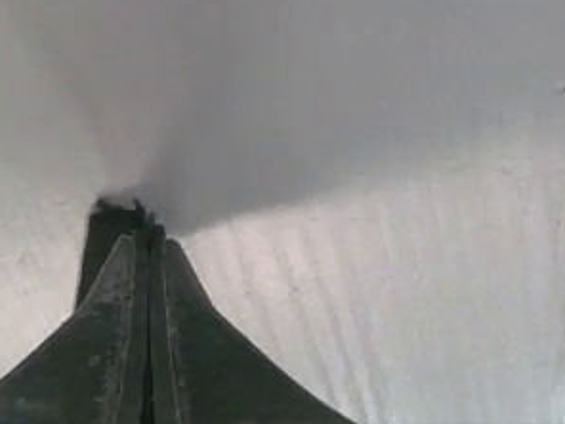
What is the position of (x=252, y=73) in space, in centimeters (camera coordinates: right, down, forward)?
(-0.6, -2.4, 14.5)

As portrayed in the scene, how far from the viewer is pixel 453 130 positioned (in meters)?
0.150

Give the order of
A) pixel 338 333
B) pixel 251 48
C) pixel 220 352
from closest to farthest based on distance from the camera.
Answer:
pixel 220 352 < pixel 251 48 < pixel 338 333

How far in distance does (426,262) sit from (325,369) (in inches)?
1.28

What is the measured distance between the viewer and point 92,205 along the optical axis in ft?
0.521

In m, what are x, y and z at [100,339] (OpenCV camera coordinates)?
(-0.021, 0.015, 0.094)

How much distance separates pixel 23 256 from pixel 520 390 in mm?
104

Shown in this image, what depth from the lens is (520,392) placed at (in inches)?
6.99

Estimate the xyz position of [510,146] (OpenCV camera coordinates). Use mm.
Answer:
(39, -12, 151)

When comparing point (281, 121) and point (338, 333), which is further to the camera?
point (338, 333)

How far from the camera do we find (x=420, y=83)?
0.145 metres

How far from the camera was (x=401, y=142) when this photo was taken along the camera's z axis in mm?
151

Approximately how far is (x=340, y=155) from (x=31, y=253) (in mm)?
65

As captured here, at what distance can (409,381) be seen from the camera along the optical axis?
17.7 cm

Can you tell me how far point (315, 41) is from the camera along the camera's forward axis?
0.142 meters

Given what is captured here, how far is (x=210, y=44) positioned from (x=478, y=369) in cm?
8.5

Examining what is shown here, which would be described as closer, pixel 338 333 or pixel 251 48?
pixel 251 48

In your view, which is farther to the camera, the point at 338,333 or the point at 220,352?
the point at 338,333

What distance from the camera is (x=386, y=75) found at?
0.145m

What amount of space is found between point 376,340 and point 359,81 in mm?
56

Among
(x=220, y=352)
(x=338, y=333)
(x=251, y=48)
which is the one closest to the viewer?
(x=220, y=352)

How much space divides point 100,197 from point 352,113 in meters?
0.051

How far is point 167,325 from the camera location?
0.327 ft
